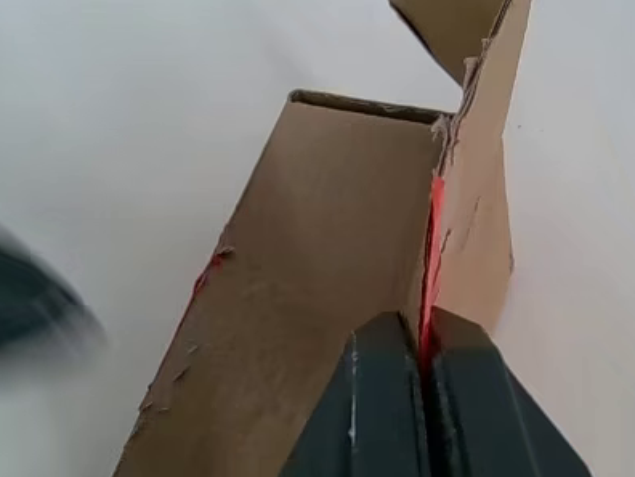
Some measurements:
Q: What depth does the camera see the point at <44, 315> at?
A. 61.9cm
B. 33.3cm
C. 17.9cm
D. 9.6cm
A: D
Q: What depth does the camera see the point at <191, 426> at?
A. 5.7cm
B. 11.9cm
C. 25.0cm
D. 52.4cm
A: B
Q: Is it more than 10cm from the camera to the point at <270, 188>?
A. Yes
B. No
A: A
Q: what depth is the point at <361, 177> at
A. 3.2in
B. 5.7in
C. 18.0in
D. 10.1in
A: B
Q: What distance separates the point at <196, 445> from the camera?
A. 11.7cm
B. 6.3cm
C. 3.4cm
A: A
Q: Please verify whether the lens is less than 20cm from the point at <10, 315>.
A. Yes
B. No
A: A
